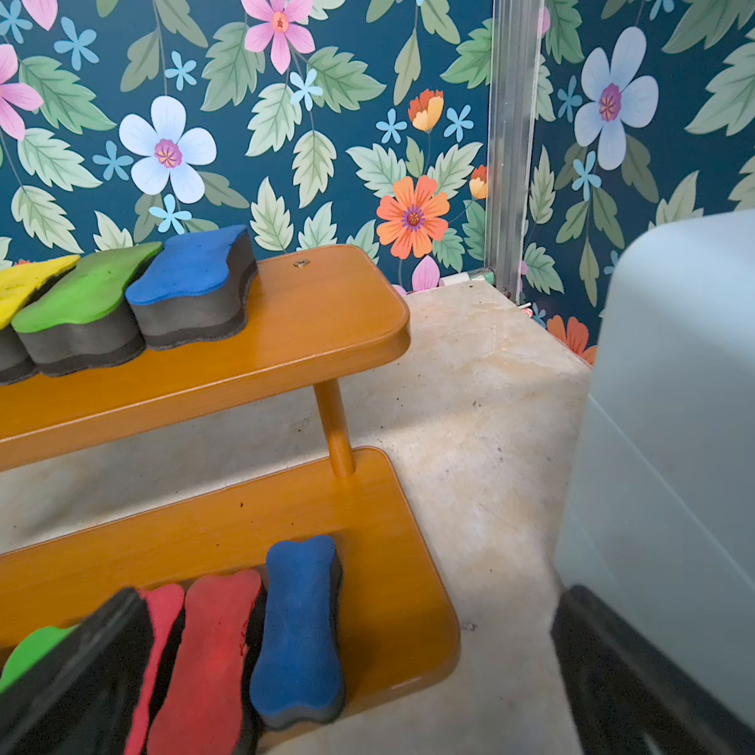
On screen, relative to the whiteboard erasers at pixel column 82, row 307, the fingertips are lower.
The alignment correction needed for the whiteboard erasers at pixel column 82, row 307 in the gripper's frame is 9 cm left and 4 cm up.
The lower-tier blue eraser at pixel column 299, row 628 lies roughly 11 cm from the fingertips.
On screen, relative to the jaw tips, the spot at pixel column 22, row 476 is higher.
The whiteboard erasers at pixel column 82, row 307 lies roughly 13 cm from the fingertips.
